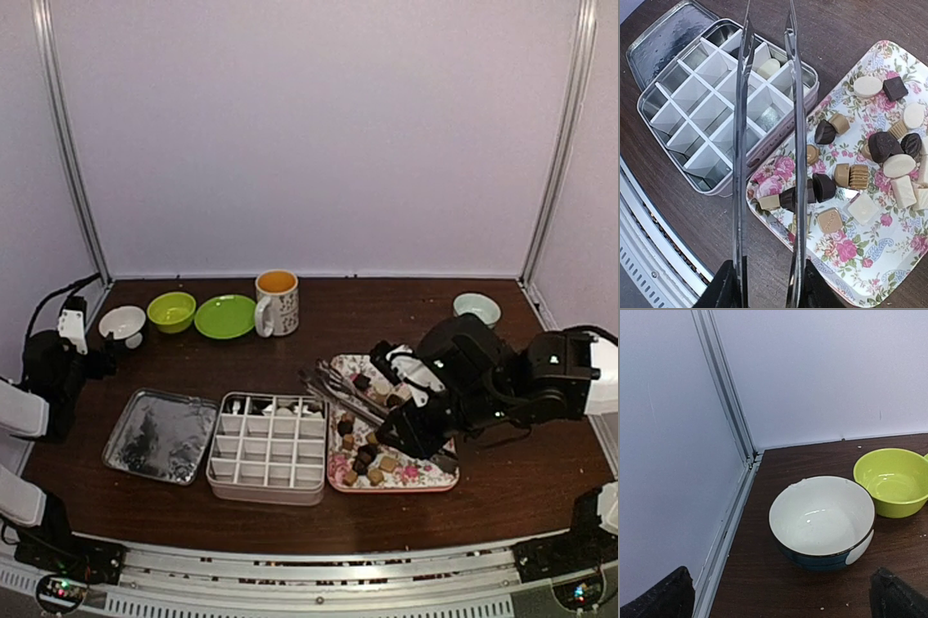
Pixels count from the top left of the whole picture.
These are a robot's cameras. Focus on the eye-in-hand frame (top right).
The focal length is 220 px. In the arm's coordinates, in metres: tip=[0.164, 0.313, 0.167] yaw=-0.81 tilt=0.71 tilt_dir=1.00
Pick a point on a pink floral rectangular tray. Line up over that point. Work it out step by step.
Pink floral rectangular tray: pixel (857, 263)
Spot straight below the gripper: (793, 235)
Offset right in the image ≈ 0.074 m
Offset up in the image ≈ -0.039 m
Image right, in the arm's axes = (cos(yaw), sin(yaw)) = (cos(-0.81), sin(-0.81)) = (0.689, -0.724)
Image up, in the arm's axes = (-sin(yaw), cos(yaw)) = (0.724, 0.689)
Move = offset right × image right + offset up × image up = 0.074 × (0.689, -0.724) + (-0.039) × (0.724, 0.689) = (0.023, -0.080) m
Target = tip + move = (0.164, 0.313) + (0.023, -0.080) = (0.187, 0.233) m
Length of the move = √(0.023² + (-0.080)²) = 0.083 m
Already lined up (within 0.02 m)? 0.083 ≥ 0.02, so no
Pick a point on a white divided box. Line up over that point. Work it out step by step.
White divided box: pixel (694, 96)
Spot straight below the gripper: (793, 235)
Offset right in the image ≈ -0.128 m
Offset up in the image ≈ 0.182 m
Image right, in the arm's axes = (cos(yaw), sin(yaw)) = (cos(-0.81), sin(-0.81)) = (0.689, -0.724)
Image up, in the arm's axes = (-sin(yaw), cos(yaw)) = (0.724, 0.689)
Move = offset right × image right + offset up × image up = -0.128 × (0.689, -0.724) + 0.182 × (0.724, 0.689) = (0.044, 0.218) m
Target = tip + move = (0.164, 0.313) + (0.044, 0.218) = (0.208, 0.531) m
Length of the move = √(0.044² + 0.218²) = 0.222 m
Already lined up (within 0.02 m)? 0.222 ≥ 0.02, so no
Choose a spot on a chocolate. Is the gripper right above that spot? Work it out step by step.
Chocolate: pixel (883, 144)
Spot straight below the gripper: (793, 235)
Offset right in the image ≈ 0.102 m
Offset up in the image ≈ 0.089 m
Image right, in the arm's axes = (cos(yaw), sin(yaw)) = (cos(-0.81), sin(-0.81)) = (0.689, -0.724)
Image up, in the arm's axes = (-sin(yaw), cos(yaw)) = (0.724, 0.689)
Move = offset right × image right + offset up × image up = 0.102 × (0.689, -0.724) + 0.089 × (0.724, 0.689) = (0.135, -0.013) m
Target = tip + move = (0.164, 0.313) + (0.135, -0.013) = (0.299, 0.300) m
Length of the move = √(0.135² + (-0.013)²) = 0.136 m
Lined up (within 0.02 m)? 0.136 ≥ 0.02, so no
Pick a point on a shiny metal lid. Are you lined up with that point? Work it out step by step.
Shiny metal lid: pixel (665, 41)
Spot straight below the gripper: (793, 235)
Offset right in the image ≈ -0.224 m
Offset up in the image ≈ 0.333 m
Image right, in the arm's axes = (cos(yaw), sin(yaw)) = (cos(-0.81), sin(-0.81)) = (0.689, -0.724)
Image up, in the arm's axes = (-sin(yaw), cos(yaw)) = (0.724, 0.689)
Move = offset right × image right + offset up × image up = -0.224 × (0.689, -0.724) + 0.333 × (0.724, 0.689) = (0.087, 0.392) m
Target = tip + move = (0.164, 0.313) + (0.087, 0.392) = (0.251, 0.705) m
Length of the move = √(0.087² + 0.392²) = 0.402 m
Lined up (within 0.02 m)? 0.402 ≥ 0.02, so no
